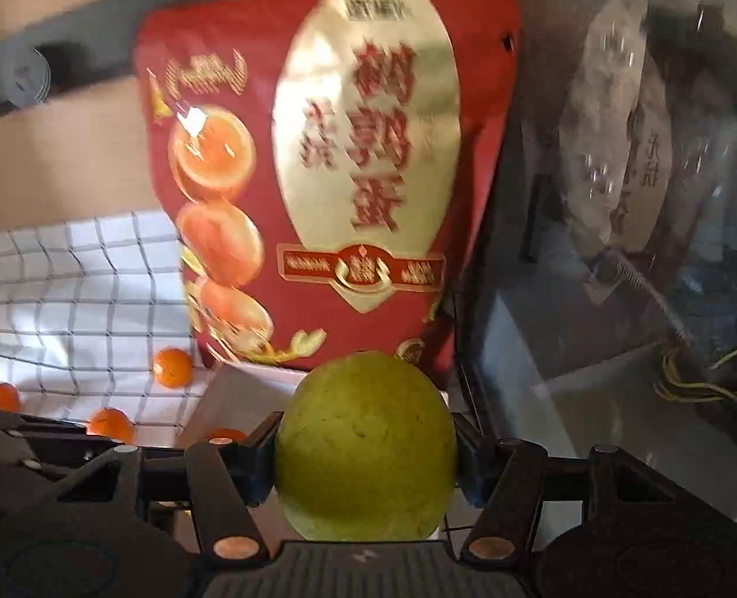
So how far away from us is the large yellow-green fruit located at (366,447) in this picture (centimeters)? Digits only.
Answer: 9.7
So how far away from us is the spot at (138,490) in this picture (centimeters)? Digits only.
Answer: 6.6
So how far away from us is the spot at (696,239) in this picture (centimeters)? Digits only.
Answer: 17.3
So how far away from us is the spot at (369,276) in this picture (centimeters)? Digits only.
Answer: 31.2
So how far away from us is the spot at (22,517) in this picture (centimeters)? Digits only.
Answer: 4.8
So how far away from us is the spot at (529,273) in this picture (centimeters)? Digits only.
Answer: 37.2
